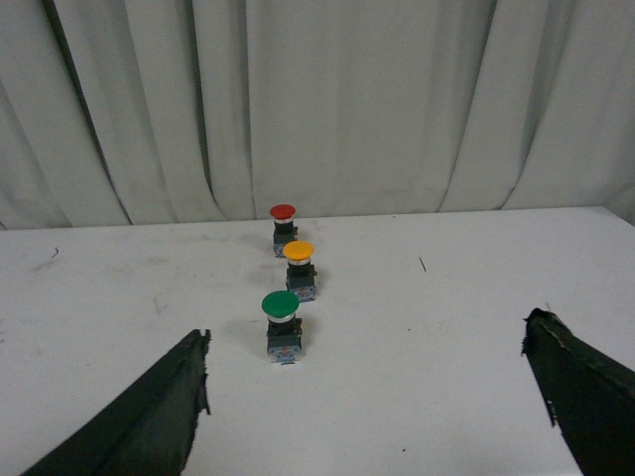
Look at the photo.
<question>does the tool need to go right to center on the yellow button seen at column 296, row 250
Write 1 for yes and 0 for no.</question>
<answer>0</answer>
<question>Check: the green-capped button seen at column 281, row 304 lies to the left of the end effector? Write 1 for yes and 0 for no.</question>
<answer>1</answer>
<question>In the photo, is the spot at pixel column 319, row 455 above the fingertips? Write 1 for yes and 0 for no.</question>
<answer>0</answer>
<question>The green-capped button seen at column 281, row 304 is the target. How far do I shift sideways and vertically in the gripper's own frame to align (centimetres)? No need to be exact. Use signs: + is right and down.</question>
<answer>(-5, 19)</answer>
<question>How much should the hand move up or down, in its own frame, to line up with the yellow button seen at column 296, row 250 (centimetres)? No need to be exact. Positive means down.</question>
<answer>18</answer>
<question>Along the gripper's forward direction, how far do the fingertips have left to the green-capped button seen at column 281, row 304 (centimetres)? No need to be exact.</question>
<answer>24</answer>
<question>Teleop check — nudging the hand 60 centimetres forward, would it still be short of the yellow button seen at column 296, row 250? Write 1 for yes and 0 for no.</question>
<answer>0</answer>
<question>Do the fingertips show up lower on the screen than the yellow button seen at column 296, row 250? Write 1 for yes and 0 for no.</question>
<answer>1</answer>
